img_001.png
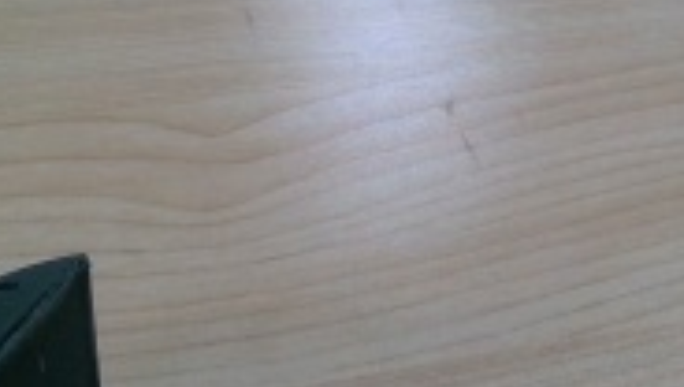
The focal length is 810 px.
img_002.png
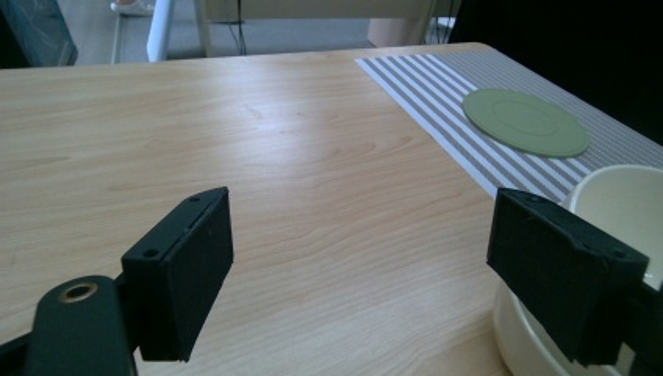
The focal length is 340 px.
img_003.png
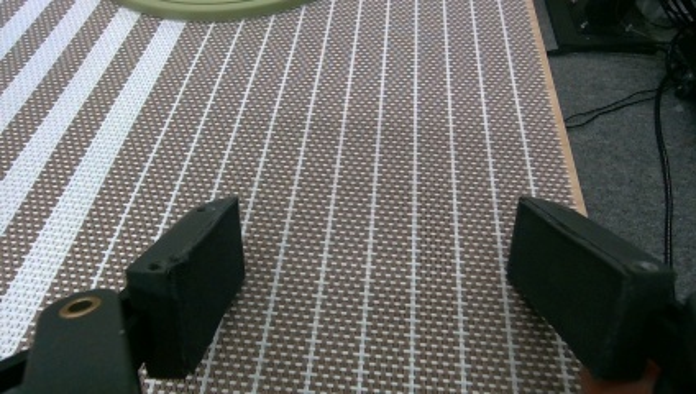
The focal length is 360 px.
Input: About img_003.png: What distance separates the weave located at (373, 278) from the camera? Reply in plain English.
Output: About 10.2 cm from the camera.
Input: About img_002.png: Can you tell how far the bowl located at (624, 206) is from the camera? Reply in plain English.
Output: The depth is 19.2 cm.
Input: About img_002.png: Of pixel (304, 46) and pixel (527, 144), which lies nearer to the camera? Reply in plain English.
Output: Pixel (527, 144) sits closer.
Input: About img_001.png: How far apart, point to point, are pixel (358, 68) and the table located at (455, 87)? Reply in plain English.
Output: My estimate is 2.6 cm.
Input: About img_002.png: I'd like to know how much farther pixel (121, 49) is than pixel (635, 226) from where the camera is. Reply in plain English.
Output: About 167.7 cm further away.
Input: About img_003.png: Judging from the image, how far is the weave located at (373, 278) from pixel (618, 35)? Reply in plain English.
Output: The distance is about 147.6 cm.
